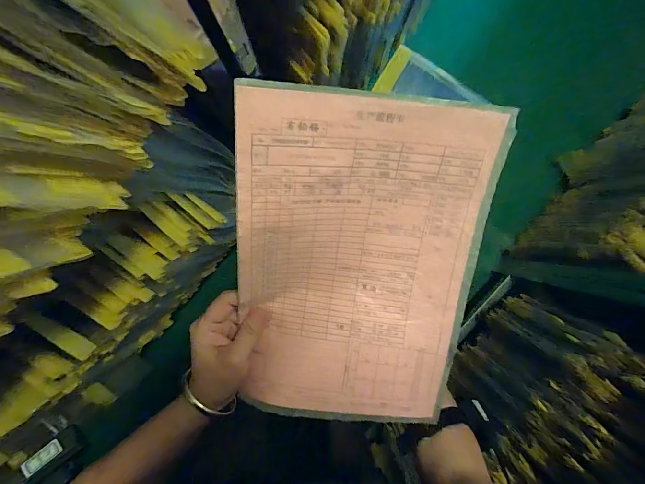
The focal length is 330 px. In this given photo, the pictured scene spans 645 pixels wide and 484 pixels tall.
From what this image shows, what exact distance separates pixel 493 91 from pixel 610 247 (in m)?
0.986

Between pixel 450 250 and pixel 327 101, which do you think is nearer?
pixel 327 101

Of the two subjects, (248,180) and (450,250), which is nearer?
(248,180)

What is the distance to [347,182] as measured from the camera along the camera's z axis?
0.884 ft

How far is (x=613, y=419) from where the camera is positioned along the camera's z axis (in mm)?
556

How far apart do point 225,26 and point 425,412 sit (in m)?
0.460

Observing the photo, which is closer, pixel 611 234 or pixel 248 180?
pixel 248 180

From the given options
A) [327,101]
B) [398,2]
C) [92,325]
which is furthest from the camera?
[398,2]

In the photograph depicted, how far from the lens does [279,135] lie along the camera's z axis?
23.3 cm

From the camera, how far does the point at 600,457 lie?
0.511 metres

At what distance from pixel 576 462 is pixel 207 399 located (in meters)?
0.597

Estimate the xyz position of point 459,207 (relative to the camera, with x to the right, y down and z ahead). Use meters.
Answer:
(0.121, -0.030, 0.288)

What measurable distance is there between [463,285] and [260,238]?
192mm

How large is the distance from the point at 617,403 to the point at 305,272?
2.067 feet

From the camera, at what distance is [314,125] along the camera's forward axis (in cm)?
23.6

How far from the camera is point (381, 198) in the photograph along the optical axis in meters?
0.282

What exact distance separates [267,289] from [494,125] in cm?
23.8

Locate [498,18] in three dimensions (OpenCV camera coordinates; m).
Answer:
(0.663, -0.844, 1.236)

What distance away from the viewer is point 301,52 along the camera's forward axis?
0.547 m

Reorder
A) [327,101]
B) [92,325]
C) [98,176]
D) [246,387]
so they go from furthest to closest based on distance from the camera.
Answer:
[92,325], [246,387], [98,176], [327,101]

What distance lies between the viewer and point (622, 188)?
2.989 ft

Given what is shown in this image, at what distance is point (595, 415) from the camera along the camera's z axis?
582 mm

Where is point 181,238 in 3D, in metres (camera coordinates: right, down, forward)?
(-0.227, -0.006, 0.533)
